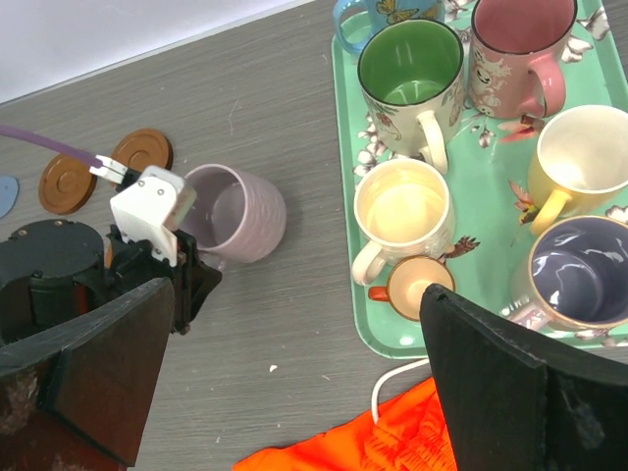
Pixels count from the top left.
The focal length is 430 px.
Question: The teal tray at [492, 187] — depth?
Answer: Around 47.2 cm

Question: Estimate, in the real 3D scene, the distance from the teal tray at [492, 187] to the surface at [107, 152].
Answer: Around 56.5 cm

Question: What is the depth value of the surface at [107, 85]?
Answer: Around 70.8 cm

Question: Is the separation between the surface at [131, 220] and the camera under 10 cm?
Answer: No

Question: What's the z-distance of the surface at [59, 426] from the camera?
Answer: Around 7.9 cm

